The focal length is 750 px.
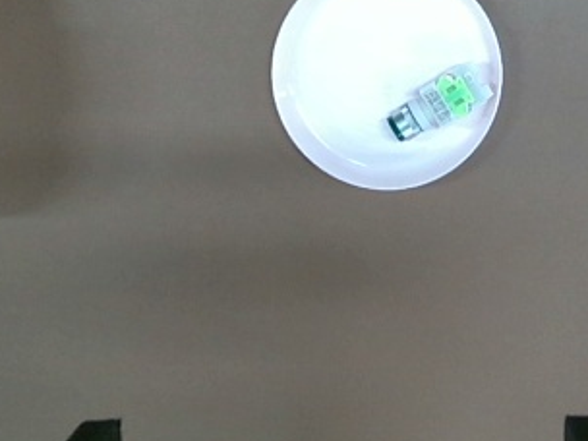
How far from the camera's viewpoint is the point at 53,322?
28.17 inches

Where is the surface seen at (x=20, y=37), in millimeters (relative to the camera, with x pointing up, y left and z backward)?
(157, 231, -659)

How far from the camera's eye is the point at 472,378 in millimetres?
645

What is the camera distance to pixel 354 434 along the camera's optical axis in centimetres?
68.0

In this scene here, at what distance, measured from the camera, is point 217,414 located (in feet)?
2.31

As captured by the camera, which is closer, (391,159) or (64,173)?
(391,159)

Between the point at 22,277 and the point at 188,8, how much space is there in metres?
0.29

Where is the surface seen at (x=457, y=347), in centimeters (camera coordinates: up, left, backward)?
(-10.9, -14.1, -64.1)

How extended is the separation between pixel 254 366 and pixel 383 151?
8.93 inches

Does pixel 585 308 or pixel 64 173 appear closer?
pixel 585 308

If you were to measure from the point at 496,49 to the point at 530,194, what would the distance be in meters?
0.12

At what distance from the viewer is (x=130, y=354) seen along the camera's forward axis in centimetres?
70.7

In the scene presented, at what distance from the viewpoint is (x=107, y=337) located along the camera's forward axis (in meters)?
0.71

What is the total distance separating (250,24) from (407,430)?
376 millimetres

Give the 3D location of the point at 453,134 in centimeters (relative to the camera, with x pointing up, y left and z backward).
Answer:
(6.9, -12.8, -58.7)

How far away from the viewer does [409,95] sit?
59.6 centimetres

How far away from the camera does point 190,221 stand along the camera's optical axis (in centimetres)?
66.6

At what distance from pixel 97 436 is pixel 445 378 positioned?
53.6cm

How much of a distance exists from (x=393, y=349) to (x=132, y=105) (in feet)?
1.00

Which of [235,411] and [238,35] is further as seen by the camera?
[235,411]

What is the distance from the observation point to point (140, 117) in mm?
653
